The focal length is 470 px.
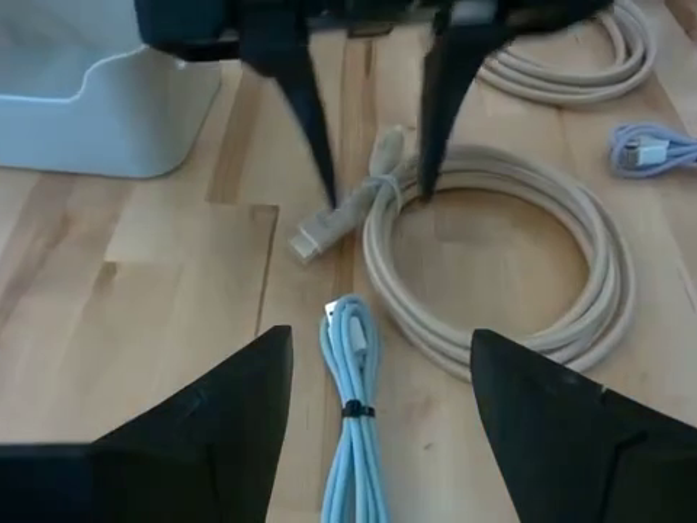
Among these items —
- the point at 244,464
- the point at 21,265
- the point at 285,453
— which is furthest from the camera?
the point at 21,265

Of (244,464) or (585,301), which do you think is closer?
(244,464)

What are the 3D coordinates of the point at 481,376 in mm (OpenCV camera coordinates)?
(28, 24, 99)

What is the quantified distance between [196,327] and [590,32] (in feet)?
1.261

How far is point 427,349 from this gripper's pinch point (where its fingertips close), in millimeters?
117

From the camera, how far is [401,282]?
0.755 feet

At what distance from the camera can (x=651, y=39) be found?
36.1cm

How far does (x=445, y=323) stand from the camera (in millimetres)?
222

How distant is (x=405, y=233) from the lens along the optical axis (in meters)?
0.262

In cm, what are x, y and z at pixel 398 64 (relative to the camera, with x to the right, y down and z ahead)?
(3.7, -14.7, 35.3)

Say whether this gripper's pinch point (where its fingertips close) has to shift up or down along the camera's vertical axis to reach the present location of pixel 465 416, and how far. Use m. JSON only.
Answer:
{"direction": "down", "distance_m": 0.048}

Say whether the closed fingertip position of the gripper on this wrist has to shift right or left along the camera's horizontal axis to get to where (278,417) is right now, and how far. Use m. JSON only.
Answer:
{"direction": "left", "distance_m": 0.022}

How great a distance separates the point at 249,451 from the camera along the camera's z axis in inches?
2.92

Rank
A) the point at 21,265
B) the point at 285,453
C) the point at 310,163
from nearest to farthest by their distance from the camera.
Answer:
the point at 285,453 < the point at 21,265 < the point at 310,163

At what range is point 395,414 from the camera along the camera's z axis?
0.678 ft

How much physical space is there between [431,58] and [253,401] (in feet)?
0.564

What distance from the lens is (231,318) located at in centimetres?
22.9

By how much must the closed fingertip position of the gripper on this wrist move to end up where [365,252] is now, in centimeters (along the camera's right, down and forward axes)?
(0.0, -2.5, 13.2)

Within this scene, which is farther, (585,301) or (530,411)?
(585,301)

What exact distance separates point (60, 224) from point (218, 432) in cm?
24.5

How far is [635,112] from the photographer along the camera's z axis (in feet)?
1.081

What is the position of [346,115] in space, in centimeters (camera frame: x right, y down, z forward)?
(-0.2, -9.8, 31.8)

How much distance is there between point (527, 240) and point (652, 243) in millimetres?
71

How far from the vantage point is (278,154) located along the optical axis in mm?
295

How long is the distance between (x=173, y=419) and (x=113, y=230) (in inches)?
8.75

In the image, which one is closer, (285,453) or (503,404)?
(503,404)

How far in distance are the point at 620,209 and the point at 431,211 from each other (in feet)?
0.367
